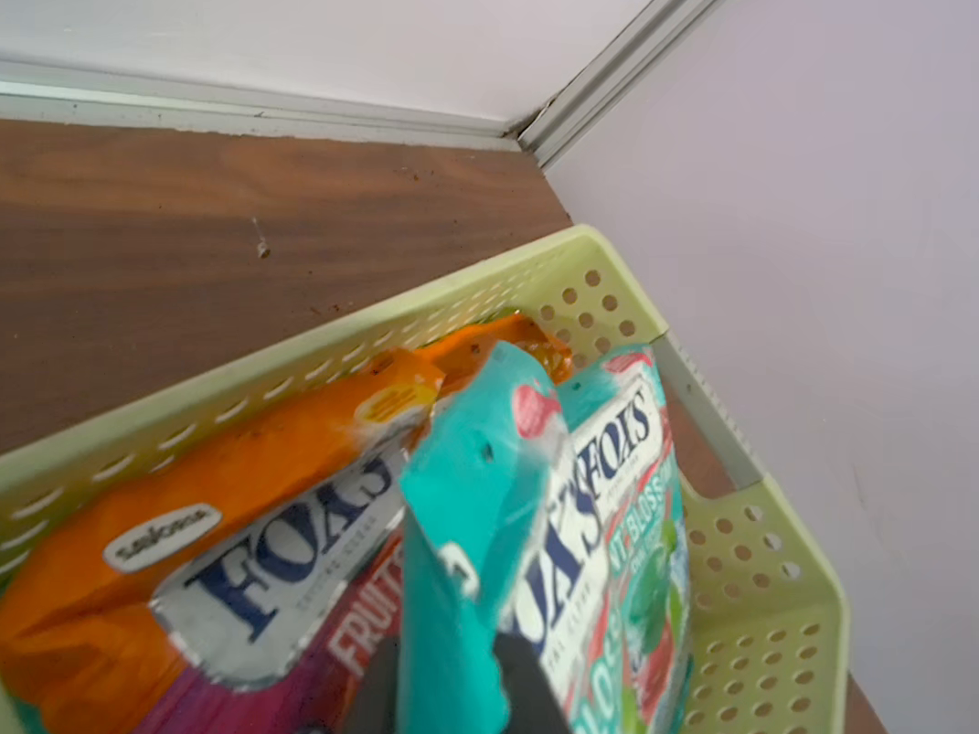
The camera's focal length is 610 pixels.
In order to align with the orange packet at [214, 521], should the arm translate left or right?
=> Left.
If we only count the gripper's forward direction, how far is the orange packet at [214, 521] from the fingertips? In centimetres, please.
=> 4.0 cm.
